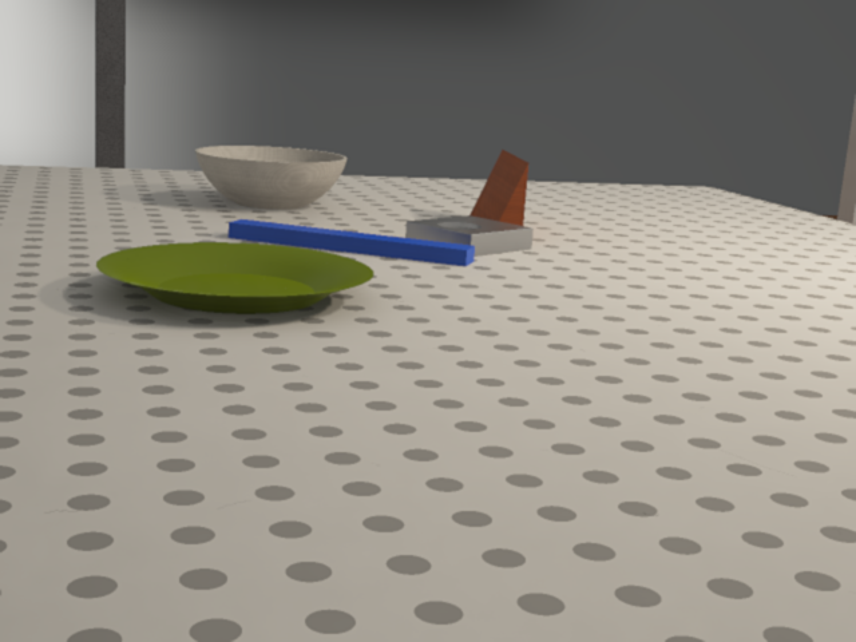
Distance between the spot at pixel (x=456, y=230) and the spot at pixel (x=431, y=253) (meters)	0.06m
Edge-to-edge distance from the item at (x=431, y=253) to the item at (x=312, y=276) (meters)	0.10m
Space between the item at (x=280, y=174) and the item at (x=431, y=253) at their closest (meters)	0.12m
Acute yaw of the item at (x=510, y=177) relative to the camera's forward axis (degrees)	8 deg
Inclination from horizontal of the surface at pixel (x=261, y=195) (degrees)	44 deg
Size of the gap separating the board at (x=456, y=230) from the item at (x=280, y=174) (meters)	0.15m
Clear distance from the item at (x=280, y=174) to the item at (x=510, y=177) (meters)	0.13m
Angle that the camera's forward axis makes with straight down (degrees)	77 deg
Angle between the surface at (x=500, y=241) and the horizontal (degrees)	90 deg
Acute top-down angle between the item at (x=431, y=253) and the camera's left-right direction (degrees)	17 deg
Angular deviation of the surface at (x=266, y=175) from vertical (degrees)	24 deg
